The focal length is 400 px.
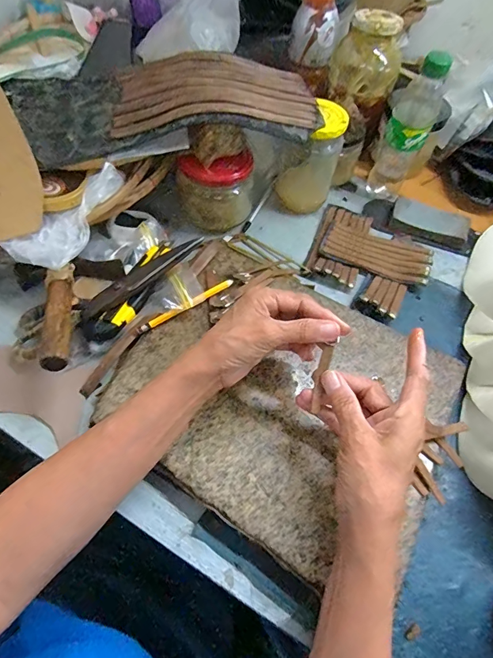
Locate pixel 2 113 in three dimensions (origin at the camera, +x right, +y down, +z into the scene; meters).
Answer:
(-0.250, -0.221, 0.408)

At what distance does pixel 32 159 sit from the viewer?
0.411 metres

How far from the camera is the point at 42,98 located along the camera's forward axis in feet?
1.443

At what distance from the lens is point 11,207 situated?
15.95 inches

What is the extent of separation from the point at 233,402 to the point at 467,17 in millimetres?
1494

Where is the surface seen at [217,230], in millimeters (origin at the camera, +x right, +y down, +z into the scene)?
(-38, -127, 515)

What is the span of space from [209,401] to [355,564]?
0.587 feet

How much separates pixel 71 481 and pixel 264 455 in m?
0.159

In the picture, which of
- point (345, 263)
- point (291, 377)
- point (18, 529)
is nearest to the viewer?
point (18, 529)

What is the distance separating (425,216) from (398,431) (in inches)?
14.47

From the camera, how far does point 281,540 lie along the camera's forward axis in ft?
1.059

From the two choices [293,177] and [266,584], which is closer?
[266,584]

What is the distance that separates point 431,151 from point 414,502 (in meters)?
0.514

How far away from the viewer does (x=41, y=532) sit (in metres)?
0.287

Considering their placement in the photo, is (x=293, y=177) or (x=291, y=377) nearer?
(x=291, y=377)

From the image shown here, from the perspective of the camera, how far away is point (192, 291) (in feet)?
1.466

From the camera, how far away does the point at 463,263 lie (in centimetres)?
52.8

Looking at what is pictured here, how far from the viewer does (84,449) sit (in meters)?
0.309

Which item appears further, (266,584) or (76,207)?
(76,207)

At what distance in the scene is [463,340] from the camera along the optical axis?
45.9 cm

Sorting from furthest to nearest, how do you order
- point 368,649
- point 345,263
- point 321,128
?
point 345,263 > point 321,128 > point 368,649

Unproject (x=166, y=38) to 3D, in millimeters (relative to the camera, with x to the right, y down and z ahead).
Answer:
(-93, -336, 460)

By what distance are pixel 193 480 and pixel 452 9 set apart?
5.178 ft
